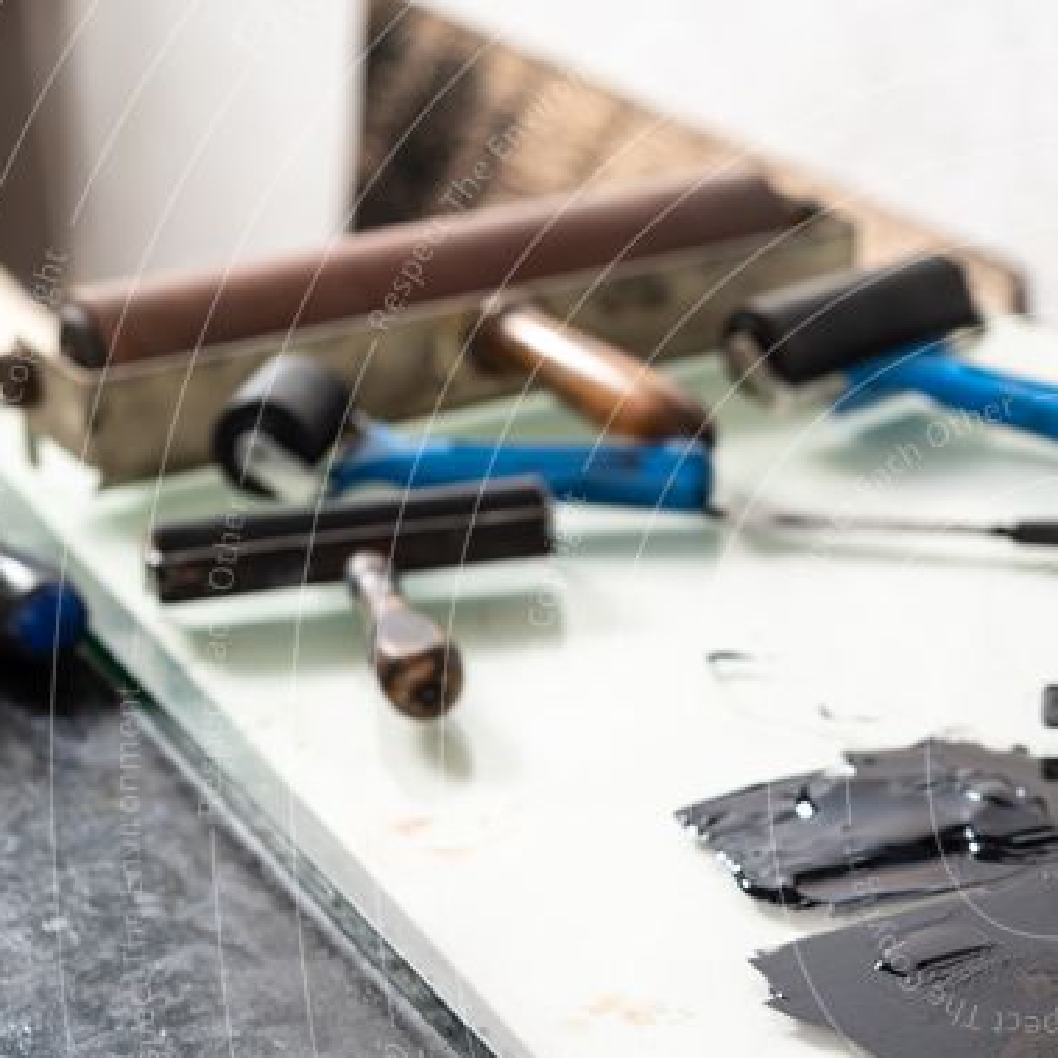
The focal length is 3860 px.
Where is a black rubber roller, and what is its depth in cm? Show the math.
Location: (850, 316)
Edges: (727, 347), (970, 288)
Span in pixels = √((970 − 727)² + (347 − 288)²) = 250 px
Actual span ≈ 10.9 cm
Depth = focal length × actual span ÷ span in pixels = 3860 × 10.9 ÷ 250 = 168.3 cm
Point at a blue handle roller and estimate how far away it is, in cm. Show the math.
Location: (545, 462)
Edges: (336, 459), (713, 475)
Span in pixels = √((713 − 336)² + (475 − 459)²) = 377 px
Actual span ≈ 15.5 cm
Depth = focal length × actual span ÷ span in pixels = 3860 × 15.5 ÷ 377 = 158.7 cm
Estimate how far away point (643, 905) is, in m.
1.32
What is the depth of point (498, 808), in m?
1.37
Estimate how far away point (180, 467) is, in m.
1.62
